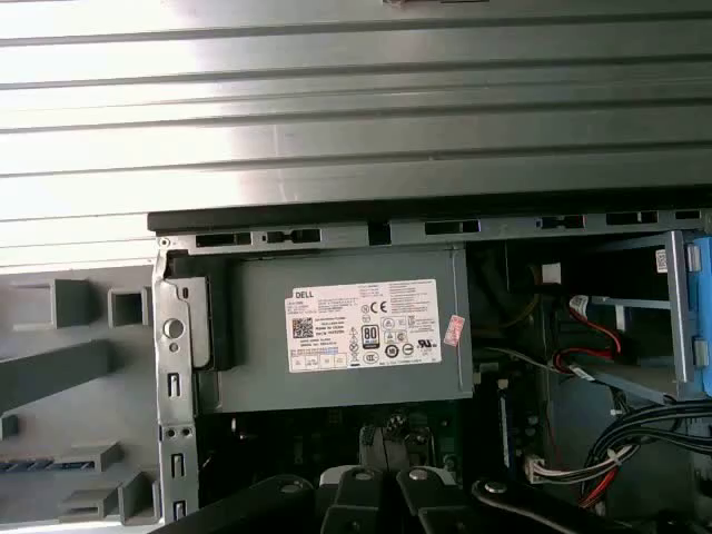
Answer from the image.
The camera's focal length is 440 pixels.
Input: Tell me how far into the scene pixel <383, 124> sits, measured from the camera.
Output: The camera is 387 mm from pixel <383, 124>.
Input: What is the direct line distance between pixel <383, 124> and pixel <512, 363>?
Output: Around 232 mm, point to point.
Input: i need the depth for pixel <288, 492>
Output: The camera is 93 mm from pixel <288, 492>.
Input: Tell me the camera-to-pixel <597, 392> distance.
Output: The depth is 382 mm.
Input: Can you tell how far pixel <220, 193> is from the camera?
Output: Roughly 383 mm from the viewpoint.
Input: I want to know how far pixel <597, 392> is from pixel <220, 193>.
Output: ~372 mm
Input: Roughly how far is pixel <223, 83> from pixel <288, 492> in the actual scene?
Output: I'd say 376 mm.
